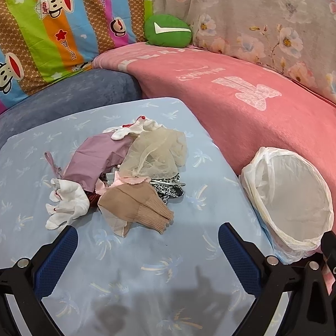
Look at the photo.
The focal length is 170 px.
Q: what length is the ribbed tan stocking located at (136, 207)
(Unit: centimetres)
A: 10.5 cm
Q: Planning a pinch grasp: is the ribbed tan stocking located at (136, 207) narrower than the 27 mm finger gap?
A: No
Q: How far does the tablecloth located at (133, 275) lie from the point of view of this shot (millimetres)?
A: 211 mm
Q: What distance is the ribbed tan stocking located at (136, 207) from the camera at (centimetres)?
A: 23.6 cm
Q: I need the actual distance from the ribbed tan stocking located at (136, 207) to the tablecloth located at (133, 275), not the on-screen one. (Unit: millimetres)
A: 99 mm
